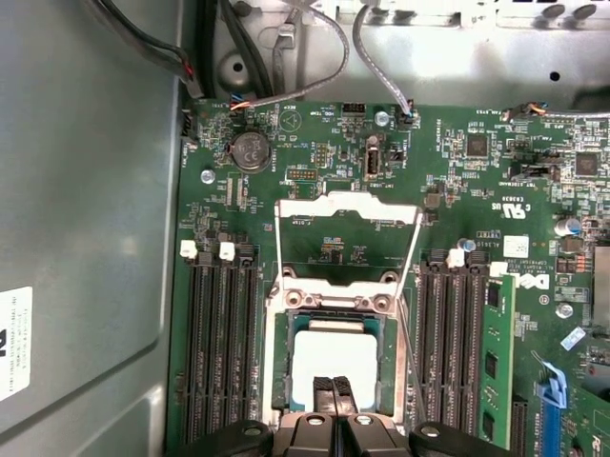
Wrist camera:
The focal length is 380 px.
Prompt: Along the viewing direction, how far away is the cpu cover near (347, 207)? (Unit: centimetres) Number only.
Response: 15.5

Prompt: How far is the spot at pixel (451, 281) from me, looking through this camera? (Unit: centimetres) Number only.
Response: 19.7

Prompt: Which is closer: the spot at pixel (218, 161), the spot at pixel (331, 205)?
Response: spot at pixel (331, 205)

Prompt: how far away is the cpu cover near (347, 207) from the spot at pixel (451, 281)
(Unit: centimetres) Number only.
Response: 8.1

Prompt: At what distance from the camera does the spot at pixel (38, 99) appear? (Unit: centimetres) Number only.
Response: 10.9

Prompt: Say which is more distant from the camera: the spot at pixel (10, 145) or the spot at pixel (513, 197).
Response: spot at pixel (513, 197)

